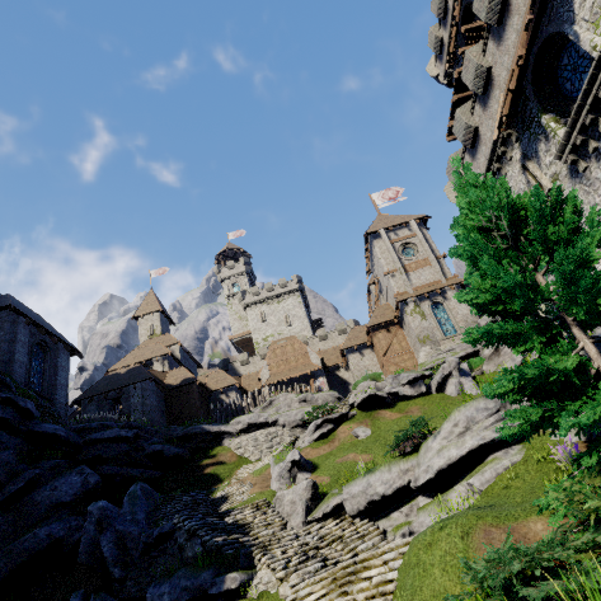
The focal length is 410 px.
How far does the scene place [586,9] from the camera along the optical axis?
535 inches

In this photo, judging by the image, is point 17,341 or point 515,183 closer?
point 515,183

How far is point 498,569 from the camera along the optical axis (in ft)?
16.2

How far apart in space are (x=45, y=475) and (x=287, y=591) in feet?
58.3

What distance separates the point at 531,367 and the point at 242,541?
1311cm

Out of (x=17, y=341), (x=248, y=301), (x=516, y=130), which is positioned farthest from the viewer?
(x=248, y=301)

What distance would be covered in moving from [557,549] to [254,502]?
51.2ft

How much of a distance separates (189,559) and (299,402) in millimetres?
17481

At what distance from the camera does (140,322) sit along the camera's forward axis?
187 ft

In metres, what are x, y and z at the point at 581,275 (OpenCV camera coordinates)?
(4.31, -0.39, 5.86)

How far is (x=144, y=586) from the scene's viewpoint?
16.7 metres

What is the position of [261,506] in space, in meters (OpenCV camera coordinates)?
(-1.71, 9.27, 17.93)

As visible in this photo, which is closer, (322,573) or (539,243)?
(539,243)

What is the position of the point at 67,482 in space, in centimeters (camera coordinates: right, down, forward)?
(-1224, 975, 2243)

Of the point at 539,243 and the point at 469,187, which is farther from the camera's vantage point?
the point at 469,187

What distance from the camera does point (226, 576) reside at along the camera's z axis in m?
12.5

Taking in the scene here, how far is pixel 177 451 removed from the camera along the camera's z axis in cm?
2857

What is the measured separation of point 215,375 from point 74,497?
75.5 feet

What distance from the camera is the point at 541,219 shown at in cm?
717

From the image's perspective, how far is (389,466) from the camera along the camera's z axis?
13532 mm

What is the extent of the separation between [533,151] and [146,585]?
24911mm

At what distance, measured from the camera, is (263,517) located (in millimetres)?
16611

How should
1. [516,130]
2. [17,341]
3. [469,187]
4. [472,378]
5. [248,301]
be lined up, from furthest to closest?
[248,301], [17,341], [472,378], [516,130], [469,187]
